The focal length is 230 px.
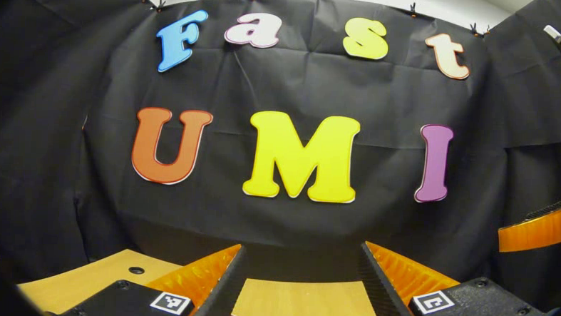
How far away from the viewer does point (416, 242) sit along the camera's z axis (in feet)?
2.076

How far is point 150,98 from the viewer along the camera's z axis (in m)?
0.723

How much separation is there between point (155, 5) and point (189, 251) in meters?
1.284

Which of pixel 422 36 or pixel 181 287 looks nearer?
pixel 181 287

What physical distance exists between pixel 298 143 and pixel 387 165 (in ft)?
0.957

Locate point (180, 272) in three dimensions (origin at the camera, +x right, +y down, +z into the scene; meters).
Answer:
(-0.056, 0.070, 0.101)

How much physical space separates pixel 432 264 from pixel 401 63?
2.873ft

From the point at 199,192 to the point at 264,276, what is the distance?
35.8 centimetres

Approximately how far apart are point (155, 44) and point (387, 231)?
3.998 feet

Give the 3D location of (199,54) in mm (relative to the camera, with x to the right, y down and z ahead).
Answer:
(-321, -442, 756)

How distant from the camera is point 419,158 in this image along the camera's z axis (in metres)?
0.642

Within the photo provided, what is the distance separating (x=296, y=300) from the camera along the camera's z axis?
0.527 meters

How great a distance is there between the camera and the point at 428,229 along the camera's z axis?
632 millimetres

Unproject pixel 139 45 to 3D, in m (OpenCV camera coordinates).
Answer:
(-0.623, -0.529, 0.723)

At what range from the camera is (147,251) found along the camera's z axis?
643 mm

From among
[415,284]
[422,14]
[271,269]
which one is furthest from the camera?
[422,14]

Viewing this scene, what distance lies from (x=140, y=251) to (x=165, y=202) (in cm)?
26.3

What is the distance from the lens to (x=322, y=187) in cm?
66.2

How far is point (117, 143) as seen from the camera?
666mm

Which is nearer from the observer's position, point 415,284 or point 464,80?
point 415,284

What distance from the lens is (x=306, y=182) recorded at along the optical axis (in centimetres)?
67.1

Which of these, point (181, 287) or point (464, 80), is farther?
point (464, 80)

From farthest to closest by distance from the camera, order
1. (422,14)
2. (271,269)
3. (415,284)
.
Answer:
(422,14) → (271,269) → (415,284)
